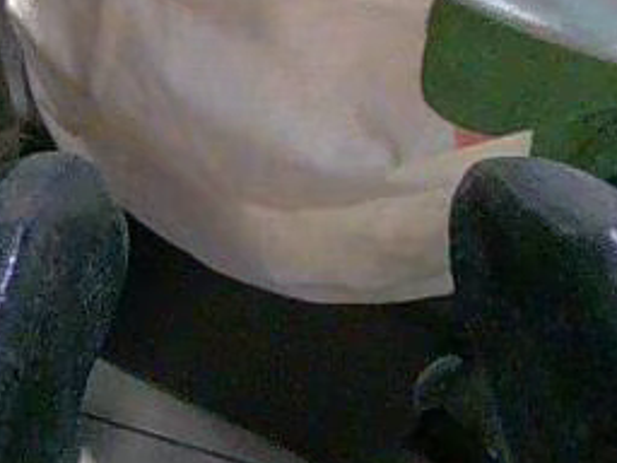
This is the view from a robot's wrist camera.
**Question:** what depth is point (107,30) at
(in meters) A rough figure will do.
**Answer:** 0.40 m.

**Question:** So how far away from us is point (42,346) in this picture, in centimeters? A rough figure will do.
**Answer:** 7 cm.

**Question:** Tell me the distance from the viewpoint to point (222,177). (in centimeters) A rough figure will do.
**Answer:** 44 cm.

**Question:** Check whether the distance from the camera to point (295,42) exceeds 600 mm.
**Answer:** No.

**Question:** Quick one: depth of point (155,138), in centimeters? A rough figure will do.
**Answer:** 44 cm.

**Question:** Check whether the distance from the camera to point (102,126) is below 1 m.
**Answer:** Yes.

